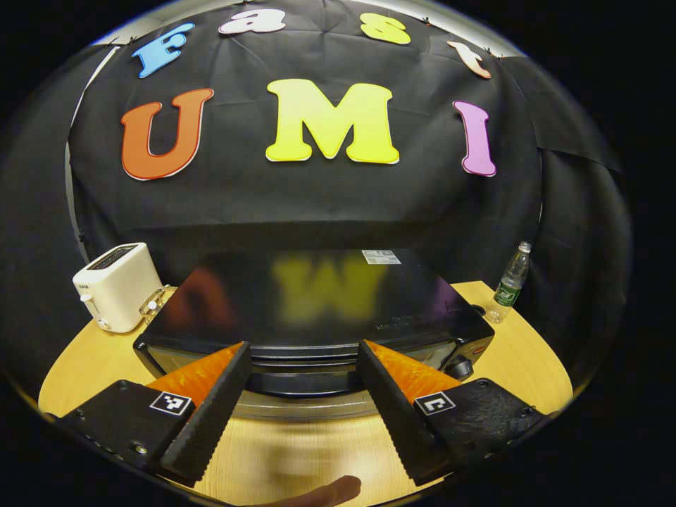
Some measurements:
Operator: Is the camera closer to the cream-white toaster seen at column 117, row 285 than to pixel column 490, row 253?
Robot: Yes.
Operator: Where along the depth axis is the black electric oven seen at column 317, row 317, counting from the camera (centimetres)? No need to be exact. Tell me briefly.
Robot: I'd say 17 centimetres.
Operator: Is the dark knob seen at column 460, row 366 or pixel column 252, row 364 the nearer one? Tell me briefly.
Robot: Should be pixel column 252, row 364.
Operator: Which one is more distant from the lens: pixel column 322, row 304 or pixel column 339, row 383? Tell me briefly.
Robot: Pixel column 322, row 304, I'd say.
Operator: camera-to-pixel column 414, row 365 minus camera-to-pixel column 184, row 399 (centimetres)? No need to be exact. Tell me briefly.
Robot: Something like 5 centimetres.
